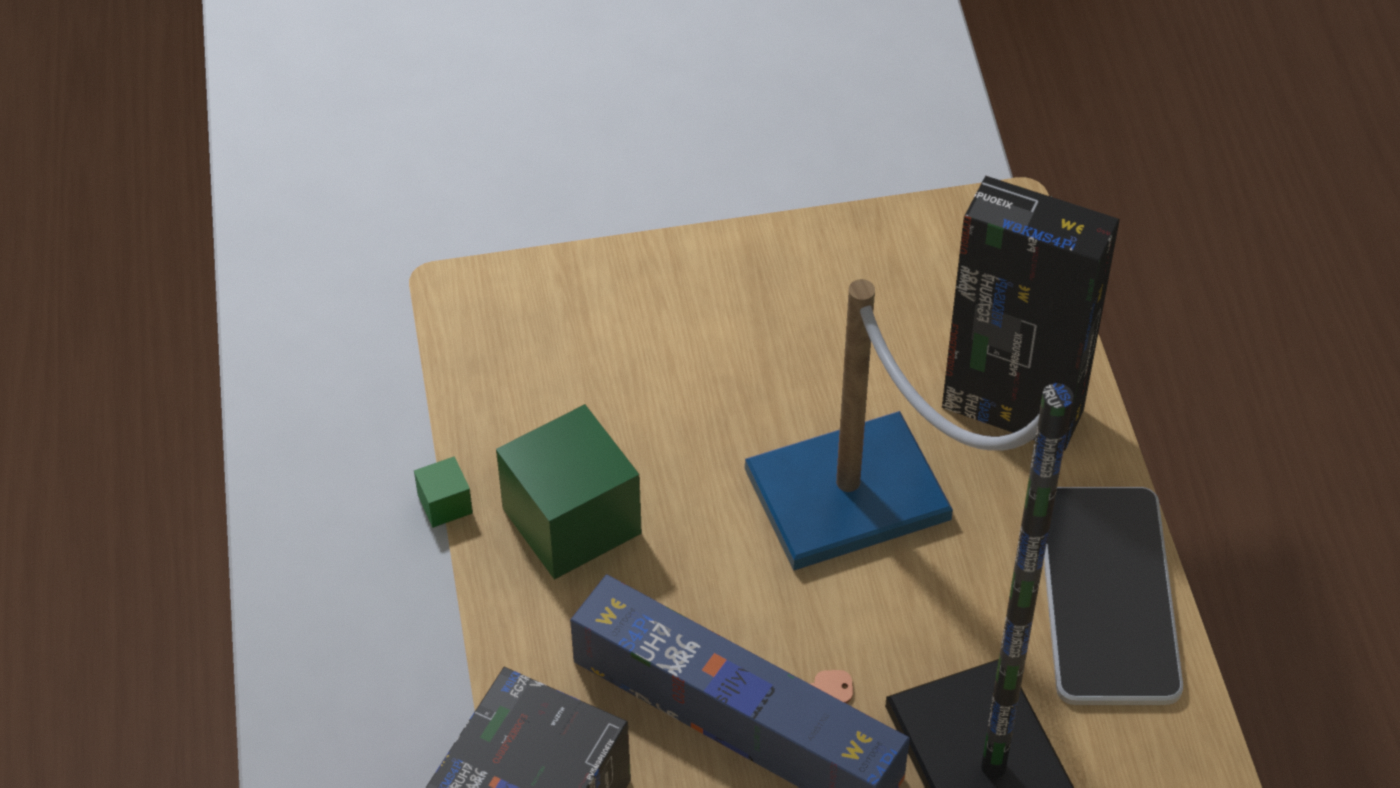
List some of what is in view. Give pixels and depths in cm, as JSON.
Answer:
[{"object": "phone", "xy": [1111, 599], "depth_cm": 150.9}]

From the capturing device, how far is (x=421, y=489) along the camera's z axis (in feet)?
5.06

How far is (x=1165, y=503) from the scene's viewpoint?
100.74 inches

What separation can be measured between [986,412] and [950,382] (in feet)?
0.10

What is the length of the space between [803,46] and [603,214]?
205 mm

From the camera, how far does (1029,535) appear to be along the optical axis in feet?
4.08

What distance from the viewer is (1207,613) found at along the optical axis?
2480mm

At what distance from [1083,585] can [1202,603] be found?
1010 millimetres

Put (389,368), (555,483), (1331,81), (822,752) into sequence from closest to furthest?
(822,752) → (555,483) → (389,368) → (1331,81)

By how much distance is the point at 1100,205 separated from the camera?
2798 millimetres

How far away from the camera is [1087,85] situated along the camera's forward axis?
2907 millimetres

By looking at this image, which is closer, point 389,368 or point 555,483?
point 555,483

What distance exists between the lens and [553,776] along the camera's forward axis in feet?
4.51

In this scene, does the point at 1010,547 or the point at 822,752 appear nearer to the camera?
the point at 822,752

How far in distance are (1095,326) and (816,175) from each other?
0.913ft

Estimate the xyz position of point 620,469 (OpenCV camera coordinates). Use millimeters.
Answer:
(-46, 44, 1502)

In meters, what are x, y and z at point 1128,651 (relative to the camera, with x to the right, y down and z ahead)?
(0.246, 0.148, 1.487)

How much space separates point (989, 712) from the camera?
4.776ft
